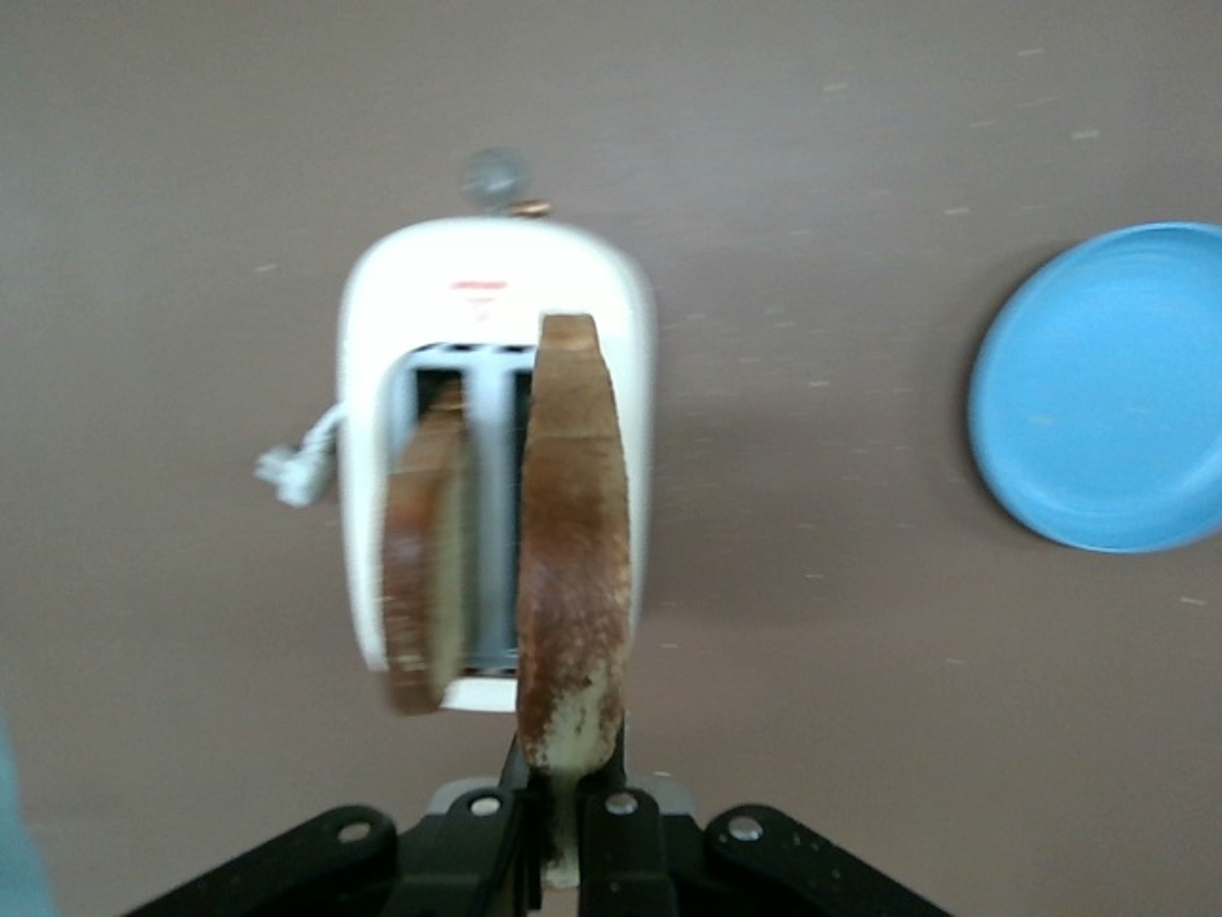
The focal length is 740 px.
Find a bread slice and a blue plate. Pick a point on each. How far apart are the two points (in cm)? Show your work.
Bread slice: at (426, 530), depth ≈ 25.1 cm
Blue plate: at (1096, 377), depth ≈ 45.2 cm
Gap across the image ≈ 36.8 cm
Depth gap = 45.2 - 25.1 = 20.1 cm
Distance = √(gap across the image² + depth gap²) = √(36.8² + 20.1²) = 41.9 cm
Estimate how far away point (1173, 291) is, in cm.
43.7
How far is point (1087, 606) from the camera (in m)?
0.495
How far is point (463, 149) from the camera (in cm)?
43.6
